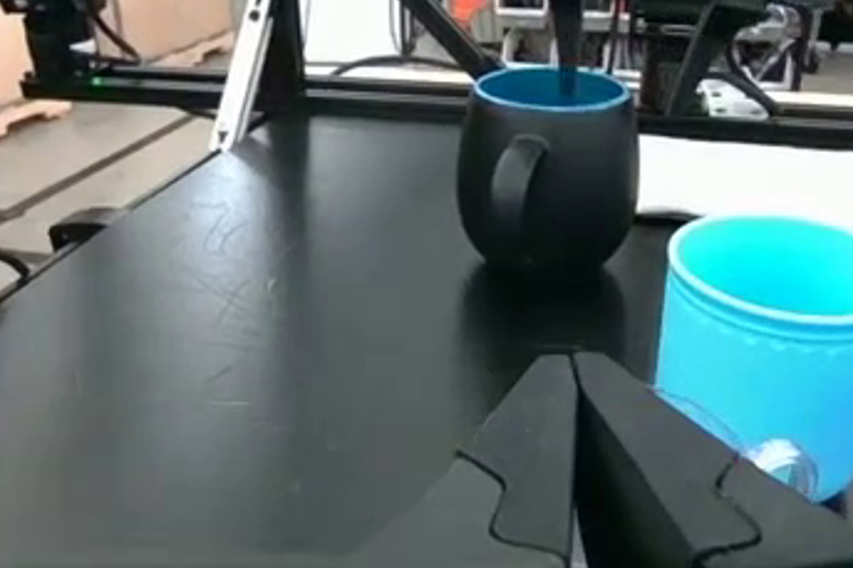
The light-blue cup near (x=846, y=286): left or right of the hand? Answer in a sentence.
To reach the light-blue cup near (x=846, y=286), the hand has to go right.
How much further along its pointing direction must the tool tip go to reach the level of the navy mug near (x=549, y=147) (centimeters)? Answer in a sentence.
The remaining forward travel before the fingers are even with the navy mug near (x=549, y=147) is 30.8 centimeters.
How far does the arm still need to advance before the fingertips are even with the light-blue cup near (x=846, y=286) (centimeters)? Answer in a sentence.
The axial distance from the jaws to the light-blue cup near (x=846, y=286) is 19.1 centimeters.
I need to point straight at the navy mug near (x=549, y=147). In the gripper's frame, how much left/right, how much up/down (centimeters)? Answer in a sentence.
It's 2.0 centimeters to the right and 4.0 centimeters down in the gripper's frame.
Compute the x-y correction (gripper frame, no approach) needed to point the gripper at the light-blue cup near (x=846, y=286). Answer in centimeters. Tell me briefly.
Move 12.9 centimeters to the right and 6.7 centimeters down.
